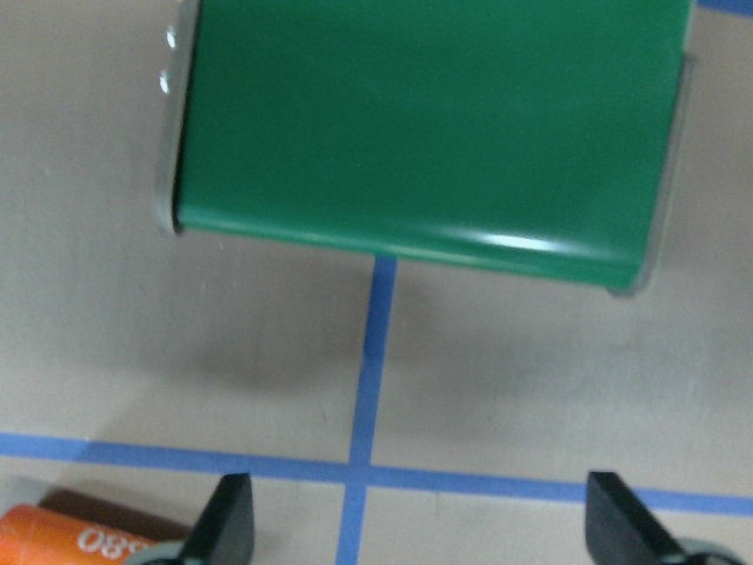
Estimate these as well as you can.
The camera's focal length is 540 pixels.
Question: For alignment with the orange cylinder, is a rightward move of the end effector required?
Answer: no

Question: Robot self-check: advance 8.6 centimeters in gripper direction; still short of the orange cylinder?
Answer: no

